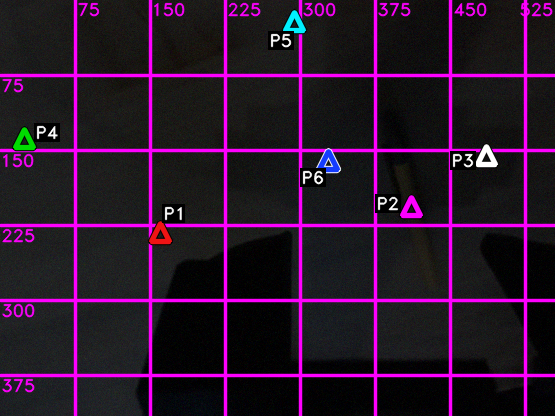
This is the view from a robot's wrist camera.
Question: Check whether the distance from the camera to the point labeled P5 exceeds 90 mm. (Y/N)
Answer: Y.

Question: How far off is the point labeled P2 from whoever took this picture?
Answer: 268 mm.

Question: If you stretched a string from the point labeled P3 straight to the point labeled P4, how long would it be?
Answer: 279 mm.

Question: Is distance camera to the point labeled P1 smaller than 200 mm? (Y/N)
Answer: N.

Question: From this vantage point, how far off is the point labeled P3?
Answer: 259 mm.

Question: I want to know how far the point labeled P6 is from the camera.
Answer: 261 mm.

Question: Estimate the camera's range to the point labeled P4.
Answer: 254 mm.

